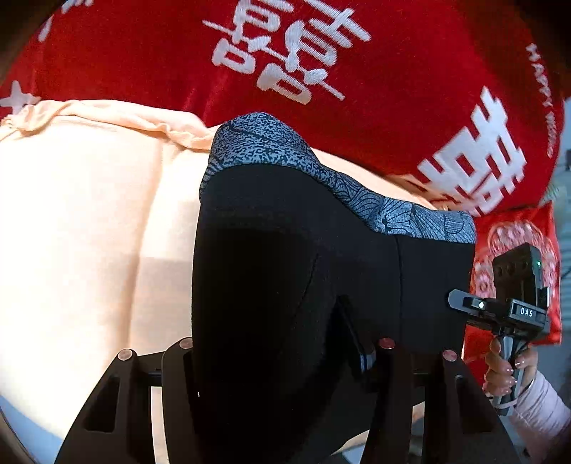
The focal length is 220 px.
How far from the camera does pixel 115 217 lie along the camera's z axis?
0.635ft

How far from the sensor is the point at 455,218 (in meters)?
0.169

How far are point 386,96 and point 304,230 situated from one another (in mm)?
253

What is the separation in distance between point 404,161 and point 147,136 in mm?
401

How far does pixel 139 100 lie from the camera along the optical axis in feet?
0.665

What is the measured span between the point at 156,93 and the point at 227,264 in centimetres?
28.5

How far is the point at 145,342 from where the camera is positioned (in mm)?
176

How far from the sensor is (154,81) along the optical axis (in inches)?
7.49

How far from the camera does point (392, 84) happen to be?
19.9 centimetres

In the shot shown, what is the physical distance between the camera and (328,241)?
0.111 metres

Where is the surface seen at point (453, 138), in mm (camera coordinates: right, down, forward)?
(274, -170, 250)

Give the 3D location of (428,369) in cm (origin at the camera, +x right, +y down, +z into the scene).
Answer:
(5.5, 4.9, 6.1)

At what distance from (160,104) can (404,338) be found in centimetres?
37.4

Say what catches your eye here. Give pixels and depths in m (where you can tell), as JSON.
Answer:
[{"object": "peach sheet", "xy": [89, 232]}, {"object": "red blanket", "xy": [357, 89], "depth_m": 0.215}, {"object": "black pants", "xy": [285, 285]}]

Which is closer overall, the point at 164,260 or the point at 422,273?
the point at 422,273

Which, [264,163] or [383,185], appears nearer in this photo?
[264,163]

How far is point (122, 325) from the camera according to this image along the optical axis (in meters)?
0.172
